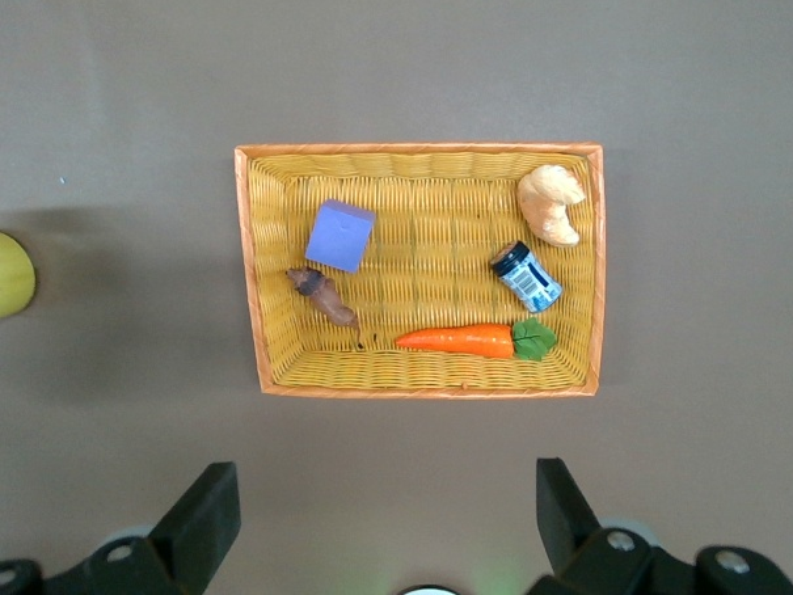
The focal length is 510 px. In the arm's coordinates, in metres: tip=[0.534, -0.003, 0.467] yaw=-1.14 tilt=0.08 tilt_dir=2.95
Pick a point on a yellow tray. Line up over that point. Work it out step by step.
Yellow tray: at (253, 281)
Going straight down, the gripper lands at: (428, 262)
Error right in the image ≈ -0.192 m
Error up in the image ≈ -0.010 m
Image right, in the arm's axes = (cos(yaw), sin(yaw)) = (cos(-1.14), sin(-1.14)) = (0.418, -0.909)
Image up, in the arm's axes = (-sin(yaw), cos(yaw)) = (0.909, 0.418)
Move = error right * image right + error up * image up = -0.192 * (0.418, -0.909) + (-0.010) * (0.909, 0.418) = (-0.089, 0.170) m
Target = tip + move = (0.534, -0.003) + (-0.089, 0.170) = (0.445, 0.167) m
Length of the move = sqrt((-0.089)^2 + 0.170^2) = 0.192 m
Lined up already (within 0.02 m)? 0.192 >= 0.02, so no
